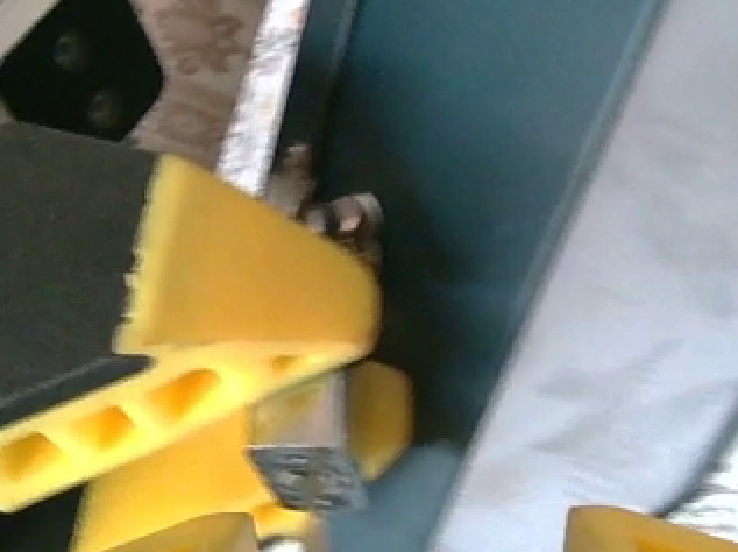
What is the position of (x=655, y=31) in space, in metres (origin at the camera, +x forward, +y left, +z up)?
(0.124, -0.040, 0.034)

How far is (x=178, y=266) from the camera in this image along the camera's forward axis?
13.0 cm

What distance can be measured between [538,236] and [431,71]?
0.04 m

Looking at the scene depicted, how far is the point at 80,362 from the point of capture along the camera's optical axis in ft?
0.40

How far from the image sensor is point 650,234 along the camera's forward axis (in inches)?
6.23

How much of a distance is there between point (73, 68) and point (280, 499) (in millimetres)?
104

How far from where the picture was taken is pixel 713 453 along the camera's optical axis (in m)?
0.25

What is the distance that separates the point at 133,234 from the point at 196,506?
0.06m

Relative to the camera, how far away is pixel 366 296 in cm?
14.3

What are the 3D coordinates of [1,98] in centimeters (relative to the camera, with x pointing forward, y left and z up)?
(18.1, 7.3, 3.5)

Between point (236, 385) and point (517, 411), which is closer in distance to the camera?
point (236, 385)

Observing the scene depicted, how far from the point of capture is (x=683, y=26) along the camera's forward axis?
0.417ft

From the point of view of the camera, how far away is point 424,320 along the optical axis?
0.17 m

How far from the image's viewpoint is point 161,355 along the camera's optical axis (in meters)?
0.12

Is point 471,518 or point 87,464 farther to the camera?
point 471,518

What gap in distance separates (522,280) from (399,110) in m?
0.04

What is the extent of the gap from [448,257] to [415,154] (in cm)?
2.0

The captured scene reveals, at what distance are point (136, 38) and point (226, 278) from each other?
3.94 inches

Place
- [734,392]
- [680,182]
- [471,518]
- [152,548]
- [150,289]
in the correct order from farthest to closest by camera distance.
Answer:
[734,392] → [471,518] → [680,182] → [150,289] → [152,548]

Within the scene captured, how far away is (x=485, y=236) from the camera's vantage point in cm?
15.4

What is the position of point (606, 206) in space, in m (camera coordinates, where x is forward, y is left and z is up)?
(0.144, -0.038, 0.011)

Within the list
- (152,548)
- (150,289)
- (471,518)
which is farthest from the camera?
(471,518)
